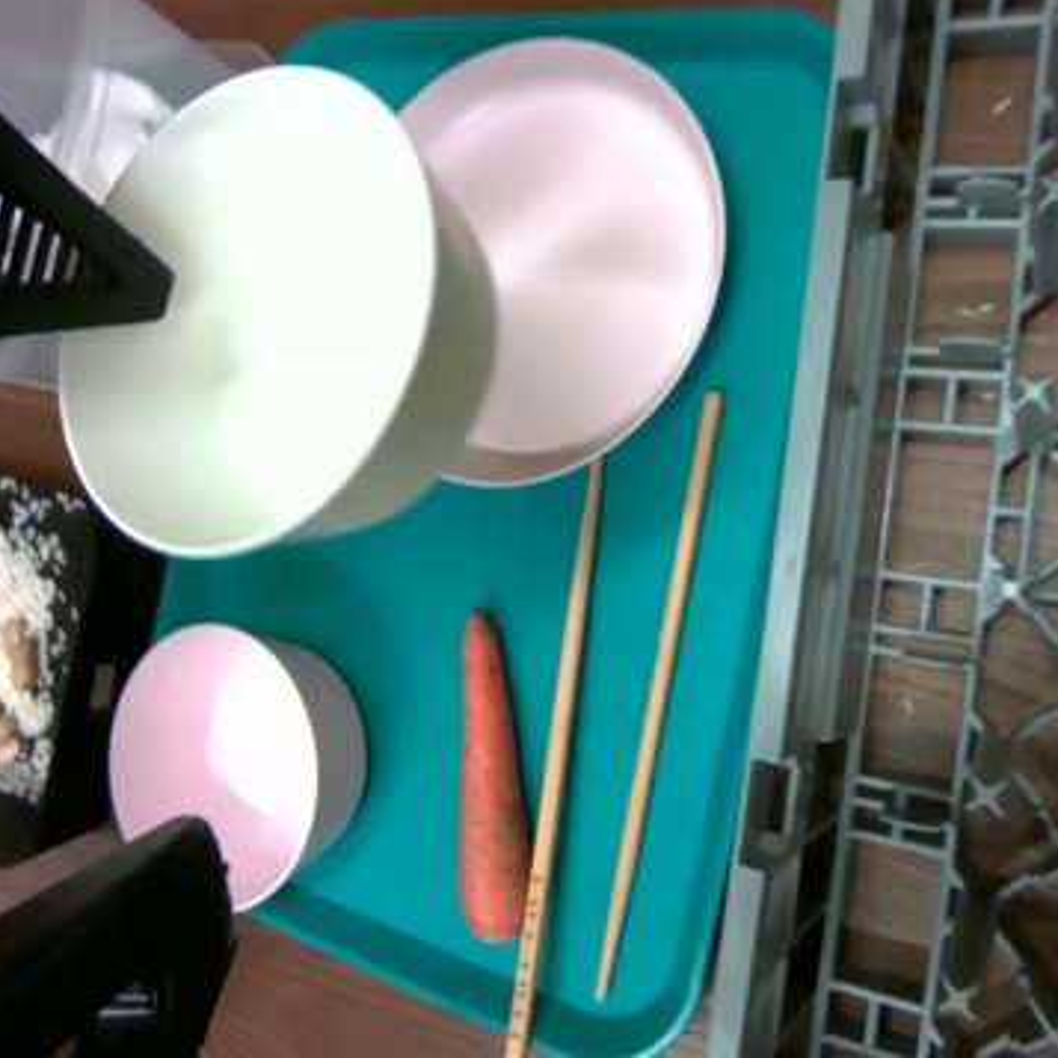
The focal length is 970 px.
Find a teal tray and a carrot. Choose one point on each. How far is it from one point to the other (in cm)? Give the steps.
Teal tray: pixel (368, 597), depth ≈ 43.2 cm
Carrot: pixel (493, 831), depth ≈ 37.5 cm
Gap across the image ≈ 10.8 cm
Depth gap = 43.2 - 37.5 = 5.7 cm
Distance = sqrt(gap across the image^2 + depth gap^2) = sqrt(10.8^2 + 5.7^2) = 12.2 cm
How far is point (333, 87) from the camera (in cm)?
22.4
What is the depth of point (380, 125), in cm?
22.6
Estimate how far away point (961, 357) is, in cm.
32.5
